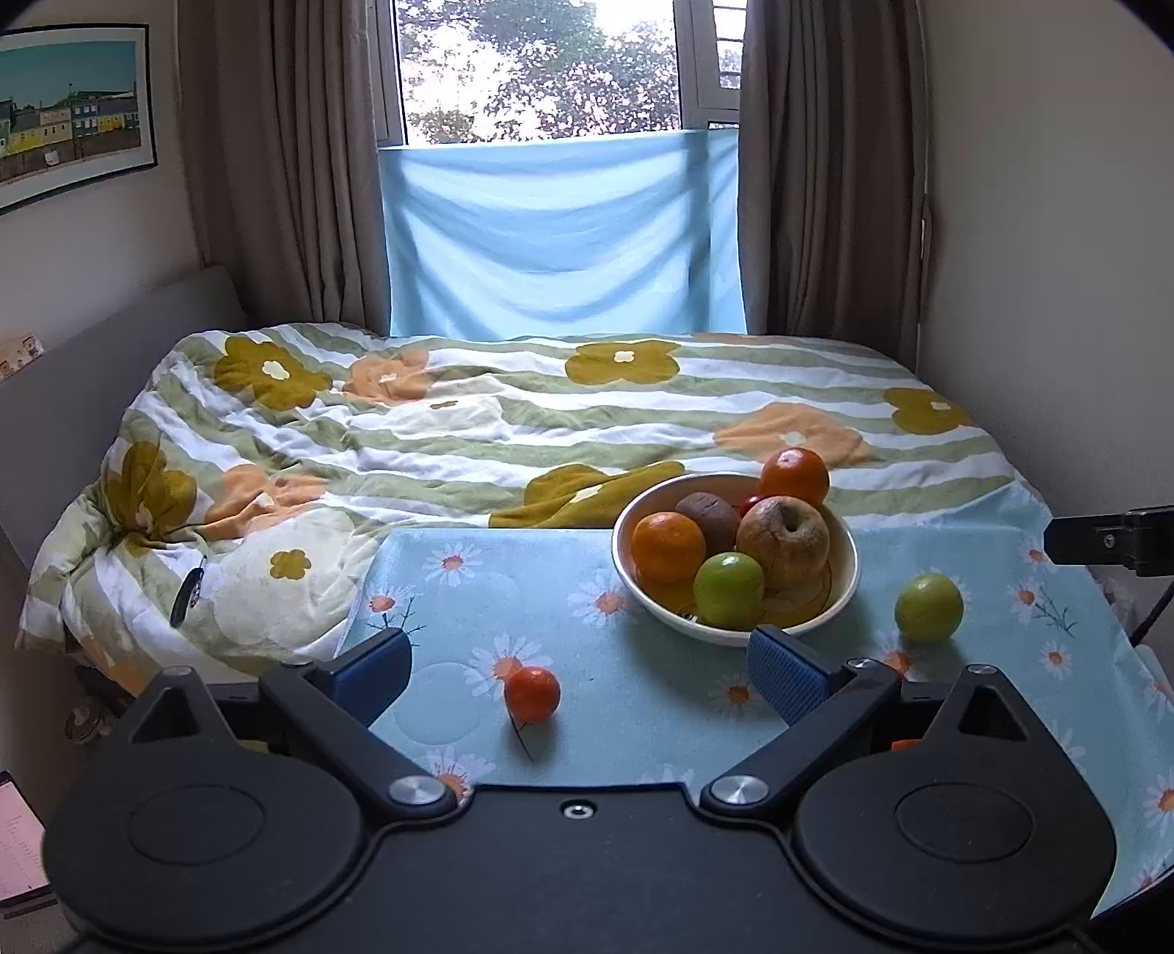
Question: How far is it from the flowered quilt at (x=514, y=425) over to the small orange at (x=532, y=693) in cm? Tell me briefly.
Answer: About 80.0 centimetres apart.

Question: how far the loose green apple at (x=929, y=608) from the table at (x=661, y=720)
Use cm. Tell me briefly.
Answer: About 21.1 centimetres, straight-line.

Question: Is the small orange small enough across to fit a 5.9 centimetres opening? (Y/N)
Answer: Y

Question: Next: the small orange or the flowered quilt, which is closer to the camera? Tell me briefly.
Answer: That's the small orange.

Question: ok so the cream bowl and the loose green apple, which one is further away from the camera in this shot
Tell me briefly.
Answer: Looks like the cream bowl.

